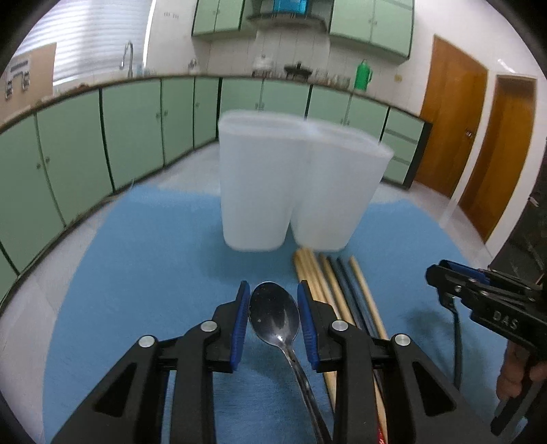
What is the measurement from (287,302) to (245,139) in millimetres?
108

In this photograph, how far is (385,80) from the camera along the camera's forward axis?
1.617 meters

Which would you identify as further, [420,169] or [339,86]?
[420,169]

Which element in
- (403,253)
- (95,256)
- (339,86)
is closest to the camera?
(95,256)

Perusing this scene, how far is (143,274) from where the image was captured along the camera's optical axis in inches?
6.62

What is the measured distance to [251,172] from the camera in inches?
5.78

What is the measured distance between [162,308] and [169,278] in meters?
0.032

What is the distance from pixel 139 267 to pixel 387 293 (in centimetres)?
25.3

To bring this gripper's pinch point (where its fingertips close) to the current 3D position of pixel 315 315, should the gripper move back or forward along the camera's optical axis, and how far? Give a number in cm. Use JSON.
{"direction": "back", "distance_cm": 4.5}

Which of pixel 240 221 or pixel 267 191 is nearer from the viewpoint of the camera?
pixel 267 191

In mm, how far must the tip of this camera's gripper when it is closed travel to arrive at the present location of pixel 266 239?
72

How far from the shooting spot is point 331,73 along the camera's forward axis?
1770 millimetres

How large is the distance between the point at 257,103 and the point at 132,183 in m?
1.367

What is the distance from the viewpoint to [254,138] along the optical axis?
5.02 inches

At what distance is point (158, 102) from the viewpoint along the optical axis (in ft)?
3.626

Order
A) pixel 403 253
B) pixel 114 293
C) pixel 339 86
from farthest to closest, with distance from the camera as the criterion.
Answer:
pixel 339 86 → pixel 403 253 → pixel 114 293

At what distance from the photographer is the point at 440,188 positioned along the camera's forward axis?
208.4 centimetres

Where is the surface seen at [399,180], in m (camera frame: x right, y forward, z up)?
(1.242, 1.768, 0.518)

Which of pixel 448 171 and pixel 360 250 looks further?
pixel 448 171

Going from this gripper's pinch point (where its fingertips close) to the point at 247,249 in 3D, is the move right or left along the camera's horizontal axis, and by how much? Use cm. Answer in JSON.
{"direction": "left", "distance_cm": 2.6}

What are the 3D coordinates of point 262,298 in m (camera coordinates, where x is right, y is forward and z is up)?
(-0.007, 0.124, -0.040)

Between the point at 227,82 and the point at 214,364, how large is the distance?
2.313 meters

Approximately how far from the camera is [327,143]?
0.138 metres

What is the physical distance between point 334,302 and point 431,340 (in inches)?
4.58

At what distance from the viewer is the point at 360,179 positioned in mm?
159

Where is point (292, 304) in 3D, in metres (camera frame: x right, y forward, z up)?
(0.011, 0.120, -0.043)

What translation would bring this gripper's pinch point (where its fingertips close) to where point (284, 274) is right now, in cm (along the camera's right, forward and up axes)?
(1.1, 6.5, -0.5)
